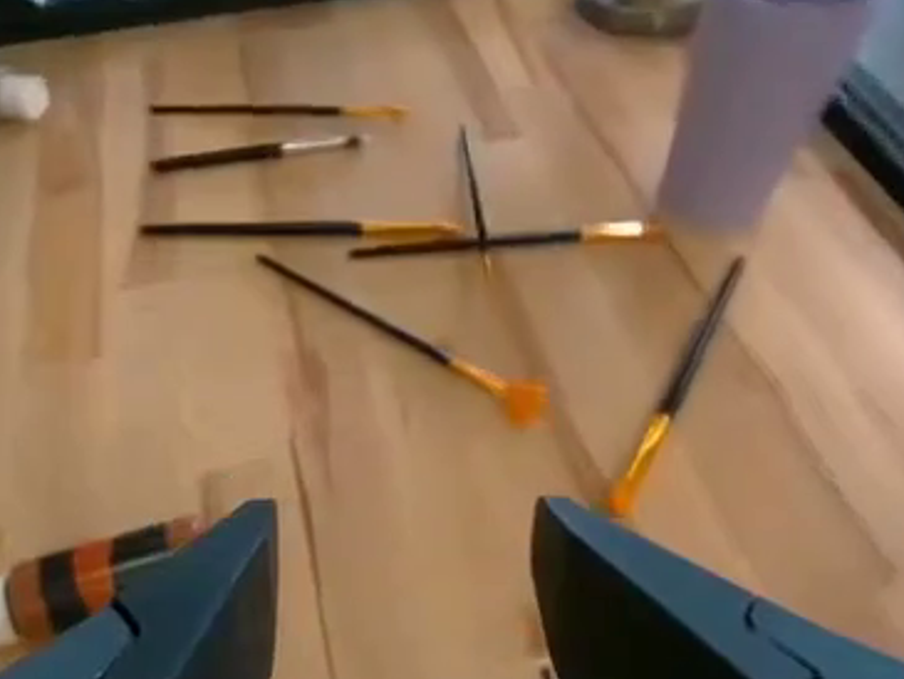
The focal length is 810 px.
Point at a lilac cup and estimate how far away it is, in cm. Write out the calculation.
Location: (783, 21)
Edges: (688, 68), (822, 104)
Apparent span = √((822 - 688)² + (104 - 68)²) = 139 px
Actual span ≈ 6.4 cm
Distance = focal length · actual span / apparent span = 810 · 6.4 / 139 = 37.3 cm
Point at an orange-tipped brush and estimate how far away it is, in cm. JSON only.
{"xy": [518, 395], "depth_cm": 38.3}
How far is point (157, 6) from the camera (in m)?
0.605
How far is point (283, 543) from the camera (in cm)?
34.7
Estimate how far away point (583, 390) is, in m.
0.388
